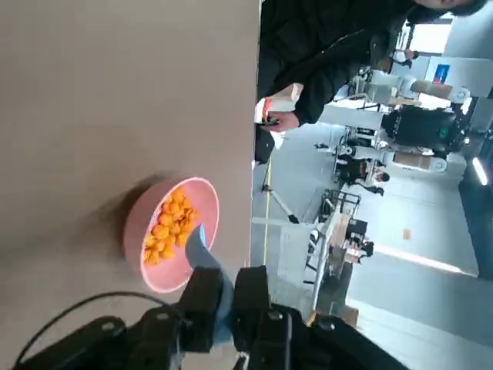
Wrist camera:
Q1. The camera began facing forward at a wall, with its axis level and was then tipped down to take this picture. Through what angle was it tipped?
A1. 23°.

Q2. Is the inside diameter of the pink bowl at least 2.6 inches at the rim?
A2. Yes.

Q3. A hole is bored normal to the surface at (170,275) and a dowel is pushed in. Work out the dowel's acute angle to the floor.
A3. 17°.

